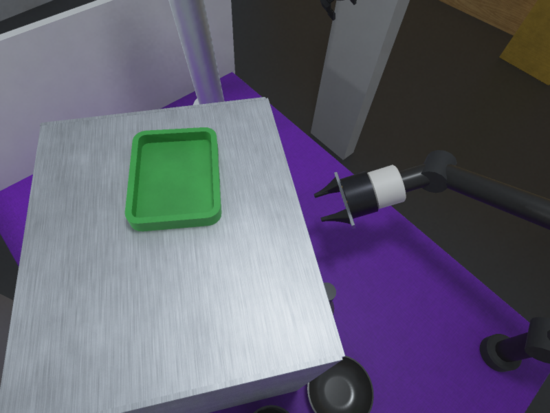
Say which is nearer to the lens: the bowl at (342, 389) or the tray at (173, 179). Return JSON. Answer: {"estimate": "tray"}
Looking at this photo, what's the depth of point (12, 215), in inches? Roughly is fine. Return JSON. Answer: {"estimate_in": 34}
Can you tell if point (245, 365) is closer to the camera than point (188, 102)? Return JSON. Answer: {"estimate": true}
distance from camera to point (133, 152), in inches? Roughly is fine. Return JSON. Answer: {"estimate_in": 17}
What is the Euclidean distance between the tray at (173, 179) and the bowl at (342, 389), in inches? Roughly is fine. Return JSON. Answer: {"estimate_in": 21}
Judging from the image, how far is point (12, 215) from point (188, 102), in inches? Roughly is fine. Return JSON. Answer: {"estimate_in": 22}
